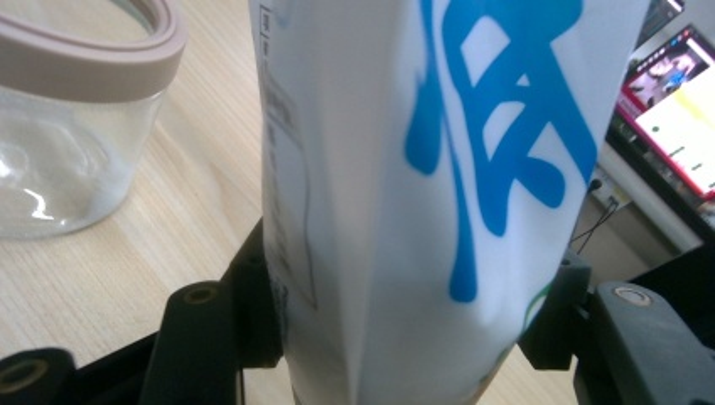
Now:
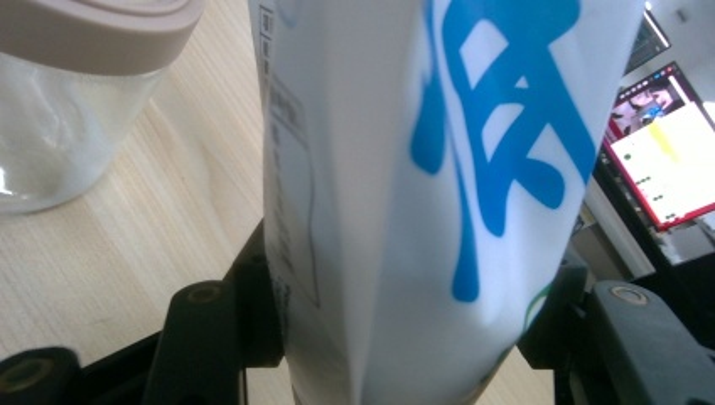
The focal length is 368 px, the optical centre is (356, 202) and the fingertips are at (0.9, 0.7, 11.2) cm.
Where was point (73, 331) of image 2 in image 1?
[112, 328]
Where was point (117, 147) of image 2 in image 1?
[133, 169]
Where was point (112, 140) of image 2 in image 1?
[128, 163]
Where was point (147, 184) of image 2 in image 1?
[165, 202]
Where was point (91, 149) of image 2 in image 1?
[113, 174]
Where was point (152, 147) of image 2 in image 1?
[166, 170]
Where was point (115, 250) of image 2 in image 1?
[142, 260]
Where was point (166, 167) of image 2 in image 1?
[180, 186]
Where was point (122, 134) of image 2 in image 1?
[136, 156]
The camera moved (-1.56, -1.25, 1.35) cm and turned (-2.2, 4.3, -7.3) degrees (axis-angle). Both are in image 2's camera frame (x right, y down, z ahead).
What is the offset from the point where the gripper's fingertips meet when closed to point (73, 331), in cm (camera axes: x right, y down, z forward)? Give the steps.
Same point in image 1: (112, 328)
Lens distortion: small
Without the rotation = (112, 328) rotated by (2.2, -4.3, 7.3) degrees = (59, 284)
Parallax in y = 284 - 331 = -47 px
Pixels from centre = 284 - 202 = 82 px
Depth = (focal length * move down - pixels from centre * move ahead) / parallax = (368 * (-1.25) - 82 * 1.35) / (-47) = (-460 - 110.7) / (-47) = -570.7 / (-47) = 12.1 cm
Right of the camera = (x - centre x) * depth / focal length = (73 - 356) * 12.1 / 368 = -9.3 cm
Down from the camera = (y - centre y) * depth / focal length = (331 - 202) * 12.1 / 368 = 4.2 cm
Offset = (right, down, depth) - fingertips = (-9.3, 4.2, 12.1) - (0.9, 0.7, 11.2) = (-10.2, 3.5, 0.9) cm
If I closed now, would that point be between the fingertips? no
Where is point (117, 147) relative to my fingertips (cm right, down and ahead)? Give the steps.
Same point in image 1: (133, 169)
Lens distortion: small
Without the rotation = (133, 169) rotated by (2.2, -4.3, 7.3) degrees = (99, 121)
Parallax in y = 121 - 147 = -26 px
Pixels from centre = 121 - 202 = -81 px
Depth = (focal length * move down - pixels from centre * move ahead) / parallax = (368 * (-1.25) - (-81) * 1.35) / (-26) = (-460 - (-109.35)) / (-26) = -350.65 / (-26) = 13.5 cm
Right of the camera = (x - centre x) * depth / focal length = (117 - 356) * 13.5 / 368 = -8.8 cm
Down from the camera = (y - centre y) * depth / focal length = (147 - 202) * 13.5 / 368 = -2.0 cm
Offset = (right, down, depth) - fingertips = (-8.8, -2.0, 13.5) - (0.9, 0.7, 11.2) = (-9.7, -2.7, 2.3) cm
If I closed now, would that point be between the fingertips? no
